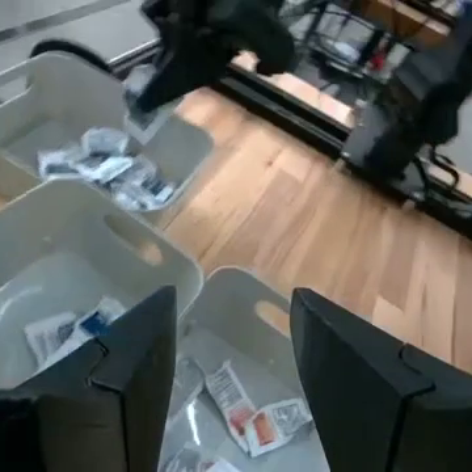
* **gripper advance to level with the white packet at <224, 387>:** 17 centimeters.
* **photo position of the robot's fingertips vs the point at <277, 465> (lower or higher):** Higher.
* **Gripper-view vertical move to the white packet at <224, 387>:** Down.
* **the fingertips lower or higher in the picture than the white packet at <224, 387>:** Higher.
